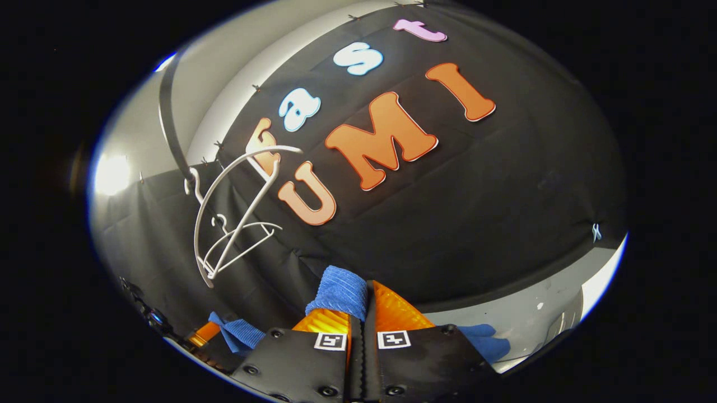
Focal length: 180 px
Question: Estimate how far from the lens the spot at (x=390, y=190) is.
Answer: About 28.1 in from the camera.

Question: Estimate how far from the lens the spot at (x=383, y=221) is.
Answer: About 30.6 in from the camera.

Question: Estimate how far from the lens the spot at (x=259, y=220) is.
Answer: About 39.9 in from the camera.

